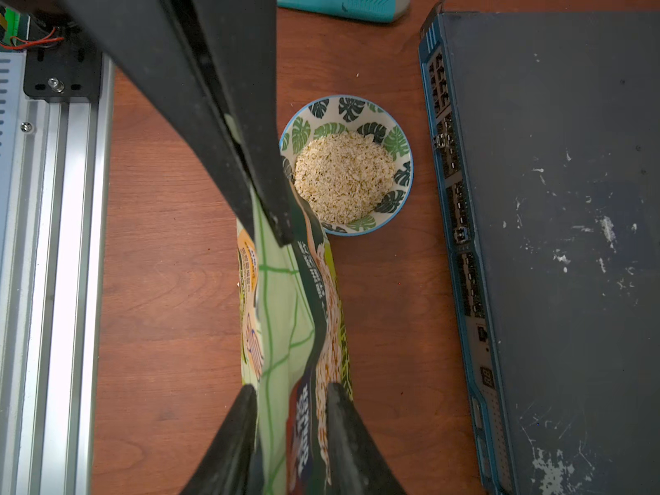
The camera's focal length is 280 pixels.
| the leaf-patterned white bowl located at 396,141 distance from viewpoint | 267 millimeters |
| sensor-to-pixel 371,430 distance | 279 millimeters |
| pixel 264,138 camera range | 66 millimeters |
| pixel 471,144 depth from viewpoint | 291 millimeters |
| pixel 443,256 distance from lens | 318 millimeters |
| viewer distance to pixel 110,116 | 265 millimeters |
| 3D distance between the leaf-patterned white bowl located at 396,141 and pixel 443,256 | 128 millimeters |
